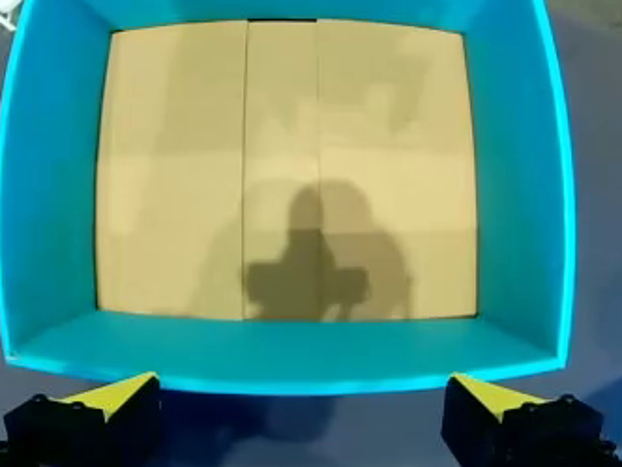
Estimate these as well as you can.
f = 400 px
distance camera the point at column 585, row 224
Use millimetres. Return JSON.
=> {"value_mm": 350}
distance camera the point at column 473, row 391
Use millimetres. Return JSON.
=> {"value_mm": 87}
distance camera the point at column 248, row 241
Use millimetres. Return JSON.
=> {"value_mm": 337}
